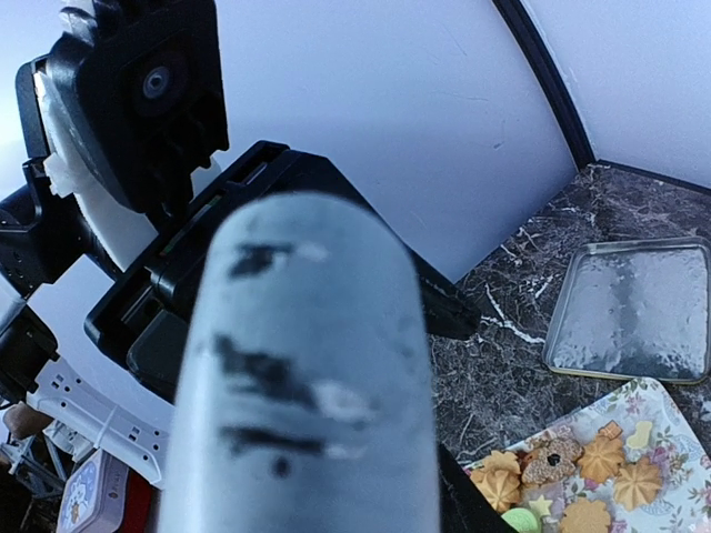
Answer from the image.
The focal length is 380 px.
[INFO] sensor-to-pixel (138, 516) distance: 54.2 cm
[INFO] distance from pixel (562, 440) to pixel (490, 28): 56.6 cm
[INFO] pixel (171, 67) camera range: 7.1 cm
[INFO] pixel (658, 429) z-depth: 22.7 cm
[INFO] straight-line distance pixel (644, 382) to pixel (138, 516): 81.1 cm
